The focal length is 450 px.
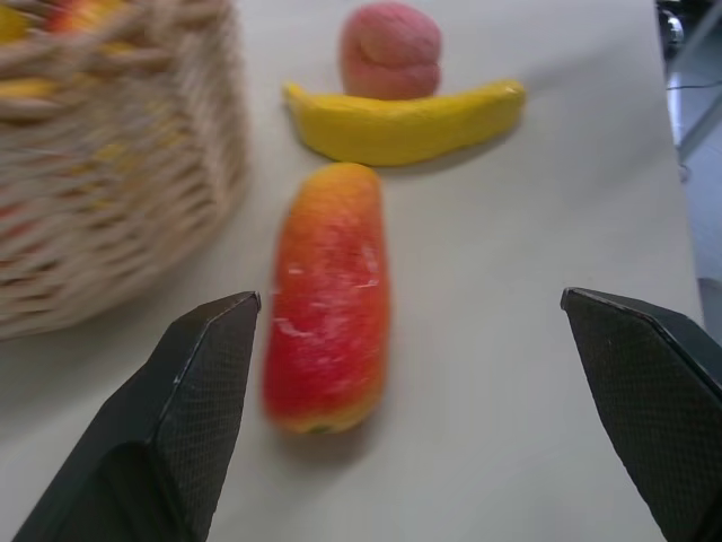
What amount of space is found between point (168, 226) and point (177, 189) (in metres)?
0.015

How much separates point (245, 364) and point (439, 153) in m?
0.201

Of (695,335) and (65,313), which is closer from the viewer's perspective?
(695,335)

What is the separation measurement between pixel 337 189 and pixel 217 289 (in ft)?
0.219

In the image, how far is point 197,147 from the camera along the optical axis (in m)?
0.153

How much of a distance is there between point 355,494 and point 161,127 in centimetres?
13.2

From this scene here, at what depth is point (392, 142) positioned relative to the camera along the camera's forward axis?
246 mm

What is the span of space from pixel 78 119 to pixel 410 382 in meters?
0.132

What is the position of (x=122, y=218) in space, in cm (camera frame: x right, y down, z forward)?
(-7.8, -1.8, 14.4)

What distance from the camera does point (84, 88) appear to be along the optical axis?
10.8cm

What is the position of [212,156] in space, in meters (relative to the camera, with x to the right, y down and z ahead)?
(-0.055, -0.043, 0.163)

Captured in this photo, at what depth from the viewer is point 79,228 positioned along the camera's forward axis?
0.445 ft

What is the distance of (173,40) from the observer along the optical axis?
123 mm

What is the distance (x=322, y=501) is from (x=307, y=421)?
0.026 metres

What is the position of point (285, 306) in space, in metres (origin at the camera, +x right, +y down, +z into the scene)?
(-0.026, 0.012, 0.156)

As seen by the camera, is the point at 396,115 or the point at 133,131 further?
the point at 396,115

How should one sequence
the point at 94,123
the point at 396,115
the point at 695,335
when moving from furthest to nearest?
the point at 396,115 > the point at 94,123 > the point at 695,335

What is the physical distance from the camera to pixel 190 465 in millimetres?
63

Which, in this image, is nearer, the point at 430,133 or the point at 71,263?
the point at 71,263

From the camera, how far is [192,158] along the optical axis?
0.154 m

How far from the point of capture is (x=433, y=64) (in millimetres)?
266

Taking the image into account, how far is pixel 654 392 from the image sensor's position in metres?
0.071

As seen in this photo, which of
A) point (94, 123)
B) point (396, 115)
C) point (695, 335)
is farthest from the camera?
point (396, 115)
